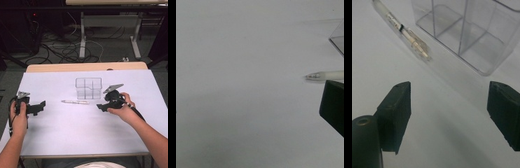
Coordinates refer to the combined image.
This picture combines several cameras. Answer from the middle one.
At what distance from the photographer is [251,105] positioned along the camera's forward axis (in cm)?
17.0

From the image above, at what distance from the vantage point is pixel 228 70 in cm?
18.9

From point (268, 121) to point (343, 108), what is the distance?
89 millimetres

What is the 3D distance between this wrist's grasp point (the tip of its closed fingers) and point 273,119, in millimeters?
65

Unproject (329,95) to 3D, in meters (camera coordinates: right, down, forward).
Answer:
(0.040, 0.007, 0.095)

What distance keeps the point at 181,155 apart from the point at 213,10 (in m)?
0.23

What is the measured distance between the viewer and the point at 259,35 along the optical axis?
241mm

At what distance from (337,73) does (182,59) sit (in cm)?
20.1

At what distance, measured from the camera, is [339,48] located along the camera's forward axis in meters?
0.26

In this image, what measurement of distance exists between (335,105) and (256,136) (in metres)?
0.09

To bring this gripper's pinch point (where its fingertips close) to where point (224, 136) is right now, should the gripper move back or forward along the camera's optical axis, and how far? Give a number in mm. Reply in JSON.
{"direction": "forward", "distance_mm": 30}

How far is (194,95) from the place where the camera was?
0.16 meters

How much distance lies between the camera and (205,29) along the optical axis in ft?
0.73

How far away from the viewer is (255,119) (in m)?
0.16

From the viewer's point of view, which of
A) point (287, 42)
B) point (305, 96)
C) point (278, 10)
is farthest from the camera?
point (278, 10)

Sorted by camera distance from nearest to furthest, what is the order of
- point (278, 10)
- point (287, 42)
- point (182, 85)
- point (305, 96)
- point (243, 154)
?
point (243, 154)
point (182, 85)
point (305, 96)
point (287, 42)
point (278, 10)

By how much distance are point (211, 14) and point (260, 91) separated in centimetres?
16.1

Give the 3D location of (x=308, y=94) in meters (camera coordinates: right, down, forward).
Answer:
(0.058, 0.013, 0.196)

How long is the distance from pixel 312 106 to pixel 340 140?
44 mm

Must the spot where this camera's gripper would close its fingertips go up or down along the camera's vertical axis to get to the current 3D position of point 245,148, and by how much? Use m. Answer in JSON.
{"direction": "down", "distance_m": 0.053}

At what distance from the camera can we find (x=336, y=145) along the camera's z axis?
0.17 meters

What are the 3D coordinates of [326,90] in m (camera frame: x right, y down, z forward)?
(0.039, 0.004, 0.097)

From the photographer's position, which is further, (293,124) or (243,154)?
(293,124)

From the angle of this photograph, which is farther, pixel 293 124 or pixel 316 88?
pixel 316 88

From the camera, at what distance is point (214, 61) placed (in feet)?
0.63

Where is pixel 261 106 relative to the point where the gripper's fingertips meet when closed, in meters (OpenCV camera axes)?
(0.008, 0.018, 0.058)

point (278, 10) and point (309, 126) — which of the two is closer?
point (309, 126)
